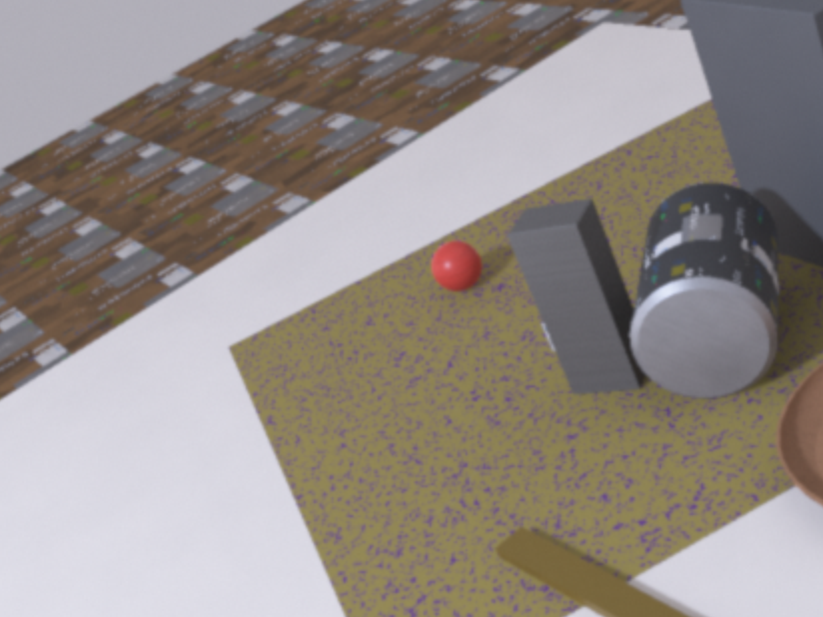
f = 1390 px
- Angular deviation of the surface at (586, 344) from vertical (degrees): 0 degrees
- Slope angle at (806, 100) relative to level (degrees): 90 degrees
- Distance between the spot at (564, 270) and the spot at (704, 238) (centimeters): 7.4 centimeters
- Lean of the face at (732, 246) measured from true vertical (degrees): 53 degrees
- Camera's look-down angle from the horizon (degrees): 26 degrees
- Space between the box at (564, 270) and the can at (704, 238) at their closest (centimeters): 0.5 centimeters
